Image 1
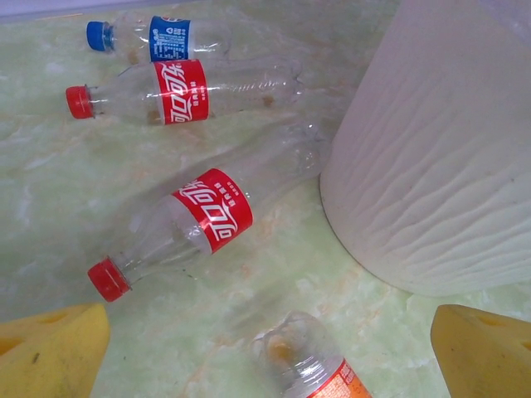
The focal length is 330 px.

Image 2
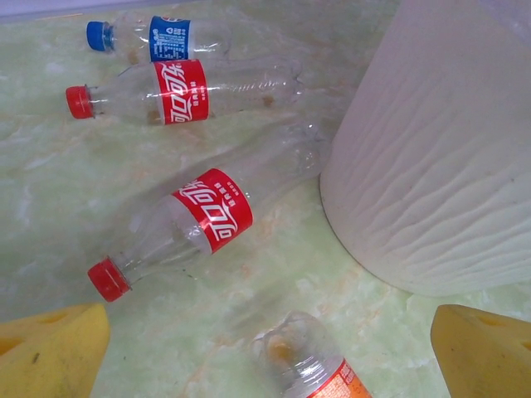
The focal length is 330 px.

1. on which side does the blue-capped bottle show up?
Left
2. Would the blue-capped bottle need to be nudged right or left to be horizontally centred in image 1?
Right
